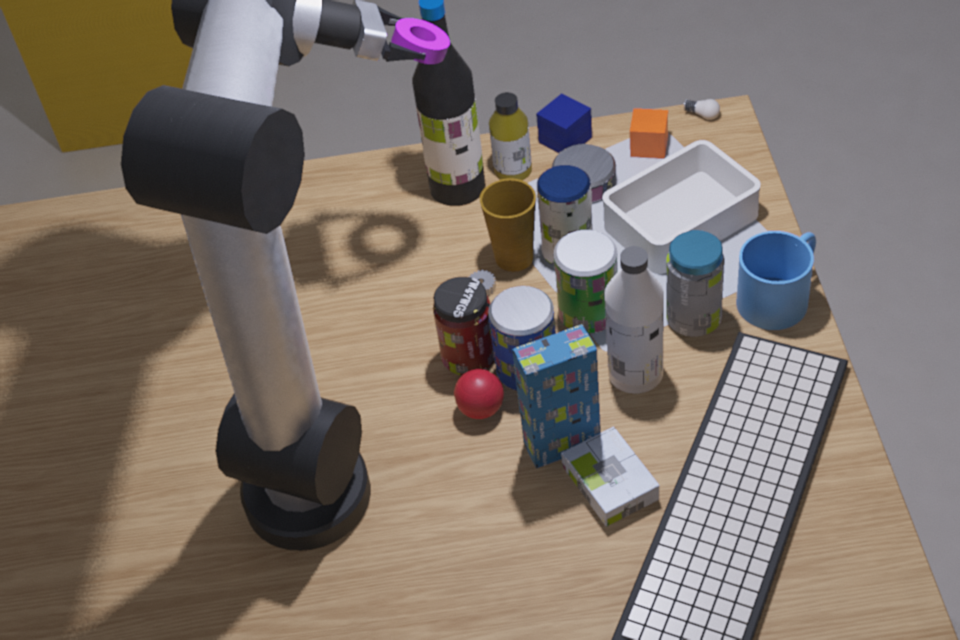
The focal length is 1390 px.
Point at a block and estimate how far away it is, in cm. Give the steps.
Position in the image: (564, 124)
Opposite edges: (537, 125), (591, 121)
Size in pixels = sqrt((591 - 537)^2 + (125 - 121)^2) = 54 px
Actual size: about 7.4 cm
Depth = focal length * actual size / size in pixels = 1390 * 7.4 / 54 = 190.5 cm
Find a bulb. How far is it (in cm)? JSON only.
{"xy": [703, 108], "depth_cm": 189.3}
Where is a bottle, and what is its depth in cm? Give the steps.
Position in the image: (448, 121)
Opposite edges: (420, 129), (477, 120)
Size in pixels = sqrt((477 - 420)^2 + (129 - 120)^2) = 58 px
Actual size: about 7.3 cm
Depth = focal length * actual size / size in pixels = 1390 * 7.3 / 58 = 174.9 cm
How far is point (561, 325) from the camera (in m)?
1.688
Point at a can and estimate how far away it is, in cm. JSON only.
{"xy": [518, 325], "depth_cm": 154.9}
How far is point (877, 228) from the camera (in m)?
2.835
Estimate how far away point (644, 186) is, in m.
1.788
